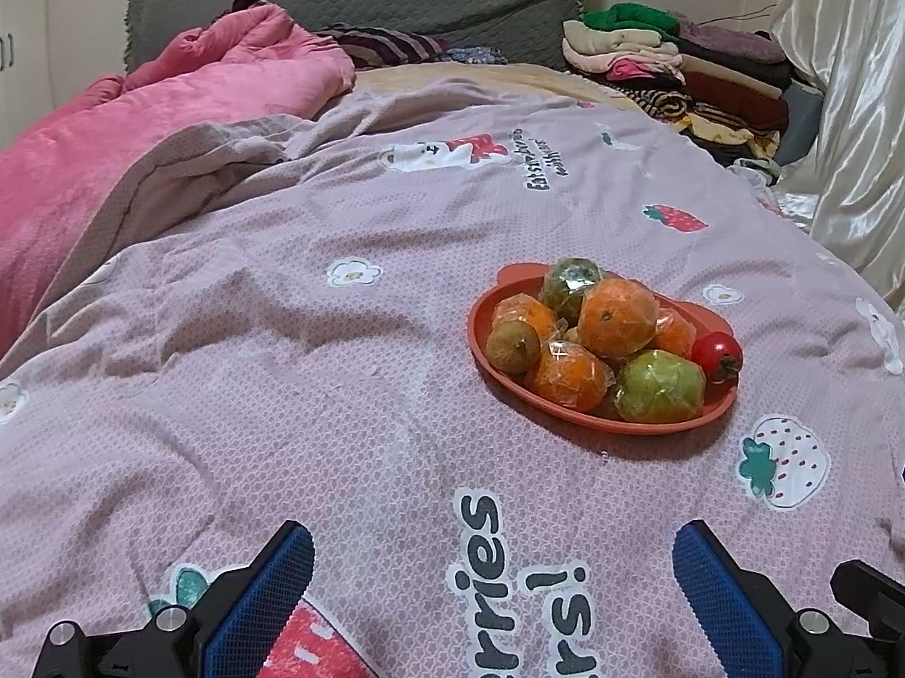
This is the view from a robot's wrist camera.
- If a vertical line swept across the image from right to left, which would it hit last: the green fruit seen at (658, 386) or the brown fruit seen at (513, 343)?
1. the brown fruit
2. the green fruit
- 1. the brown fruit
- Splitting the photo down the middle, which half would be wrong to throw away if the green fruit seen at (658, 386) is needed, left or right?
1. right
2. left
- 1. right
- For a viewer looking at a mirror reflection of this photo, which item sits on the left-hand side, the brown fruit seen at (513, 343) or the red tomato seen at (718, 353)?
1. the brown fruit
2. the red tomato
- 2. the red tomato
